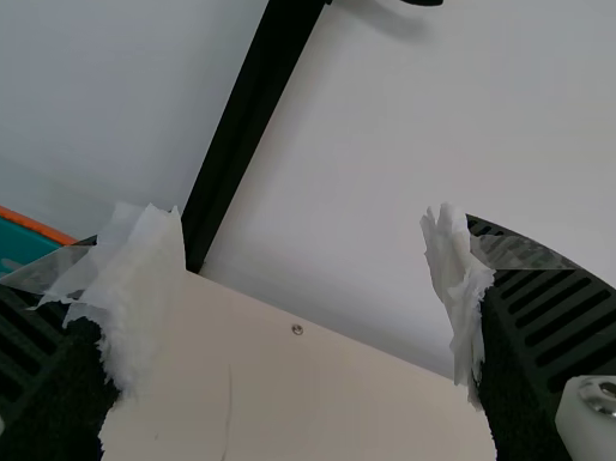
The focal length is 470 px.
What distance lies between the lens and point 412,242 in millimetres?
552

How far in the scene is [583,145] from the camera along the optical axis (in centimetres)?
45.9

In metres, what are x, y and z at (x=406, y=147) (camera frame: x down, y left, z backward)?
(-0.087, -0.104, -0.485)

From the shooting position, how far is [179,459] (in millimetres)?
398

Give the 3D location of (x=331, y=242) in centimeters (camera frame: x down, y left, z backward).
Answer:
(1.4, -2.9, -56.4)

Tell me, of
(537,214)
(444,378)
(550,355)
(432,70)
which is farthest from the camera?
(444,378)

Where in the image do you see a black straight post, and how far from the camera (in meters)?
(254, 97), 0.416 meters

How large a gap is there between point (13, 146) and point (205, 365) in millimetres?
327

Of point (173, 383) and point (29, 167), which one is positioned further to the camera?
point (29, 167)

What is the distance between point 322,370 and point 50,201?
0.381m

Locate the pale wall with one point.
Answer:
(575, 122)

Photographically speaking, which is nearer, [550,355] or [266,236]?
[550,355]

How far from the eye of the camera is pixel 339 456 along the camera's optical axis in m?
0.460

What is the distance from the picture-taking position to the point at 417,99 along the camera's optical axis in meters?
0.454

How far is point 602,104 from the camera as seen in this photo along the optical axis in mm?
434

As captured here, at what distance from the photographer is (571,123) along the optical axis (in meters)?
0.448

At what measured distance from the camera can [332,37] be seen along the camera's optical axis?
428 millimetres

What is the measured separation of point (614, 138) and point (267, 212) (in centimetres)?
37.7

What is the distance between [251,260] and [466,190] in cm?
27.3
